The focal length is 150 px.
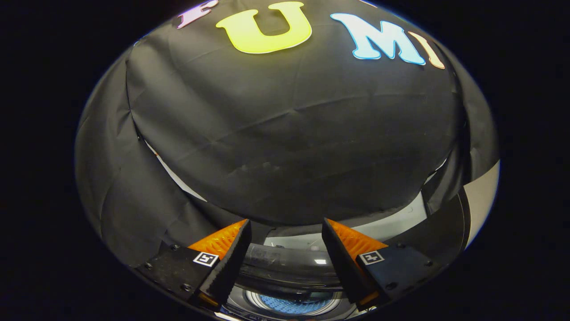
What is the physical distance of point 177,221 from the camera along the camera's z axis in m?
0.462

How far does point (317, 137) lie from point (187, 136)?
0.507 m

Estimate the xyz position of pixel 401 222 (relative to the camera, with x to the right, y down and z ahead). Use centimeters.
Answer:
(79.6, 45.1, 72.3)

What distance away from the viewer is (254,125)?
1.648ft

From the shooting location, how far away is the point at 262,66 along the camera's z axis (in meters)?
0.372

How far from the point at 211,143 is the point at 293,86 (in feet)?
1.259

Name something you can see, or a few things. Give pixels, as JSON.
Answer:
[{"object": "washing machine", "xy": [289, 267]}, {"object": "pale wall strip", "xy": [483, 196]}]

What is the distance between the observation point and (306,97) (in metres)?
0.454

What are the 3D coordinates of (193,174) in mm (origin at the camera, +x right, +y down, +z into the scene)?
(-412, 42, 535)

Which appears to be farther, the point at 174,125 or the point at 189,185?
the point at 189,185

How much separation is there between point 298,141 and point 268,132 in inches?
4.81

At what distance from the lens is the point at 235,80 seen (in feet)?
1.273

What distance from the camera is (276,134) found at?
1.750ft

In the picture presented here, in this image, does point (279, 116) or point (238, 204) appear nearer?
point (279, 116)

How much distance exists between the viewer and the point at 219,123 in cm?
46.8

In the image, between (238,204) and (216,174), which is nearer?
(216,174)

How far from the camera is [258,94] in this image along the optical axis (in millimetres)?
434

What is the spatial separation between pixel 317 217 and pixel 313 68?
2.960 feet
